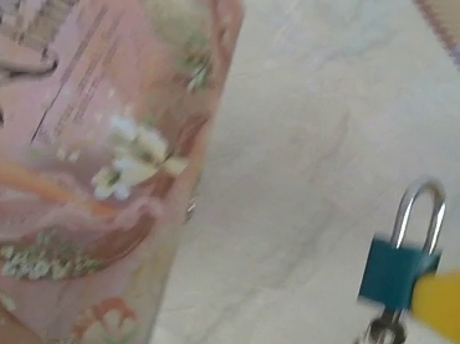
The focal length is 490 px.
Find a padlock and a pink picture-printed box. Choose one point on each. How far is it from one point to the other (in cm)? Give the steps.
Padlock: pixel (398, 263), depth ≈ 17.1 cm
Pink picture-printed box: pixel (50, 50), depth ≈ 17.8 cm
Gap across the image ≈ 14.7 cm
Depth gap = 17.8 - 17.1 = 0.7 cm
Total distance = √(gap across the image² + depth gap²) = √(14.7² + 0.7²) = 14.7 cm
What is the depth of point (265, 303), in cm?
28.3
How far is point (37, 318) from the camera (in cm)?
13.6
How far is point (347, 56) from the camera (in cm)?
45.1
